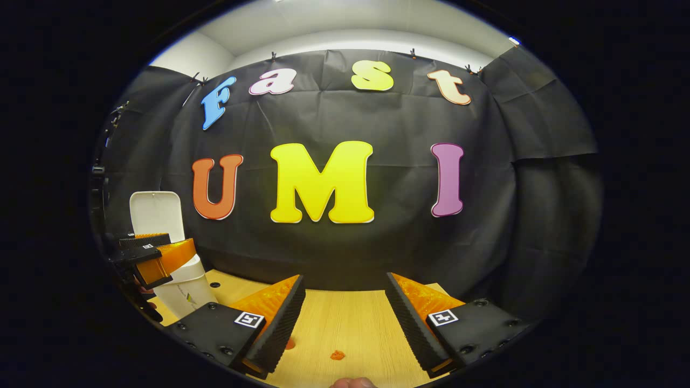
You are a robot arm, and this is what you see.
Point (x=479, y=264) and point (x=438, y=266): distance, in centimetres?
About 25.7 cm
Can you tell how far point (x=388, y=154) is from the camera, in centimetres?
About 57.1 cm
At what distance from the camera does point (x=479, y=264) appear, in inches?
About 23.2 in
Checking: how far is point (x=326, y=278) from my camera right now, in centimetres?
About 61.5 cm
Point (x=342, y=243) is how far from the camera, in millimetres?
About 579 mm
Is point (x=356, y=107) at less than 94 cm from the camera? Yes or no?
Yes
